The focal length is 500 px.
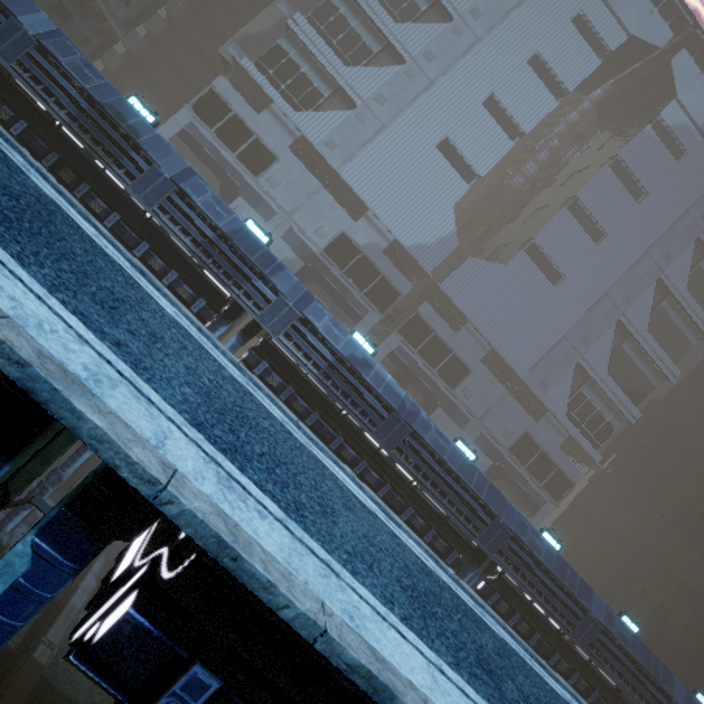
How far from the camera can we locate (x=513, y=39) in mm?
43057

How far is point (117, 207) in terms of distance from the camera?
56.1 ft

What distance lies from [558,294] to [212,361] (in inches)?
1813

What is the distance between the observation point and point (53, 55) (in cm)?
1577

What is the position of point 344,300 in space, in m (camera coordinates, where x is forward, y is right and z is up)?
(43.75, -0.59, 4.65)

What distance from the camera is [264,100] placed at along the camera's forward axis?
42252 millimetres

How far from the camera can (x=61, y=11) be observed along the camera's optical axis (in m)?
34.8

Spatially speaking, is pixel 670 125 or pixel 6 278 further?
pixel 670 125

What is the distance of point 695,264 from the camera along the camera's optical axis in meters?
48.8

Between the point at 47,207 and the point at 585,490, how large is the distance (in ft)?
211

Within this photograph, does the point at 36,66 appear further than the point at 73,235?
Yes

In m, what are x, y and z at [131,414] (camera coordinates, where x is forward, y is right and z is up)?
(3.23, -1.38, -0.38)

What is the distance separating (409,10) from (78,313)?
49.3 metres

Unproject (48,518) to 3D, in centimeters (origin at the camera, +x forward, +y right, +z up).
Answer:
(335, -192, -105)

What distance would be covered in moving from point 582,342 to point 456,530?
111 feet

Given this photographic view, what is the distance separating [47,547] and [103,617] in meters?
1.01

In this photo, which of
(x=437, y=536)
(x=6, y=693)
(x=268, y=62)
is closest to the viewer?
(x=6, y=693)

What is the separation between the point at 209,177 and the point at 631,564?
52266 mm

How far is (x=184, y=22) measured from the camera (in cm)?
5210

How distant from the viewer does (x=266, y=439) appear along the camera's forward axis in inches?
213

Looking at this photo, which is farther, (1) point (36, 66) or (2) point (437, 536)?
(2) point (437, 536)

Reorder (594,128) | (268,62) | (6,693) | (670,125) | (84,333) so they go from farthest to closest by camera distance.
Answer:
(594,128)
(670,125)
(268,62)
(6,693)
(84,333)

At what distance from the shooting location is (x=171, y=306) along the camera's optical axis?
6809mm
